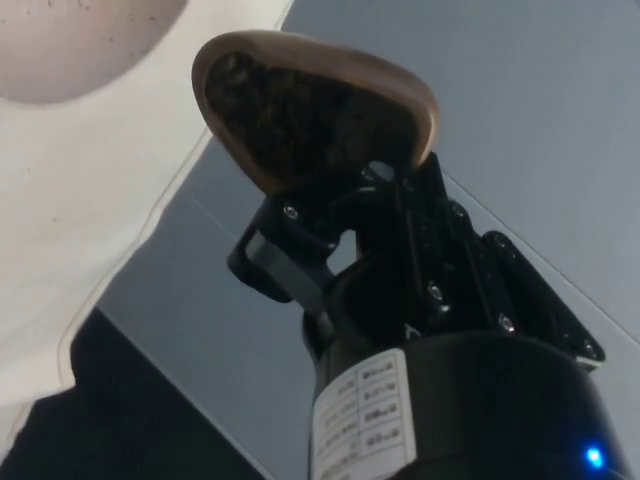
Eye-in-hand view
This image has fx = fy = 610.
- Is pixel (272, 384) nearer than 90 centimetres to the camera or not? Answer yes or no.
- no
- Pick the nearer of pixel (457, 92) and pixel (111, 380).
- pixel (457, 92)
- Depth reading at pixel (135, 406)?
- 145 centimetres
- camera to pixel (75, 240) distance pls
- 51 centimetres
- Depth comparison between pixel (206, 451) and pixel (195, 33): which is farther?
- pixel (206, 451)
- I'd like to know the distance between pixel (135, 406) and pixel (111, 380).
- 8 centimetres
